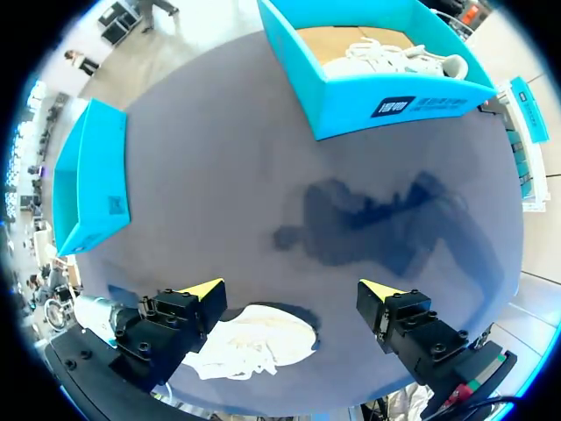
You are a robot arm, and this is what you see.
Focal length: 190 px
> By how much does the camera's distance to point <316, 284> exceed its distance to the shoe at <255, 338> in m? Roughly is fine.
0.06 m
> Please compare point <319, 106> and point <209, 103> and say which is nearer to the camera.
Point <319, 106>
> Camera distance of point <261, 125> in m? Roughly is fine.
0.26 m
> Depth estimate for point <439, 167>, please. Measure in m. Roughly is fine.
0.25 m
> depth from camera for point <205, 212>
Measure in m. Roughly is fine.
0.27 m
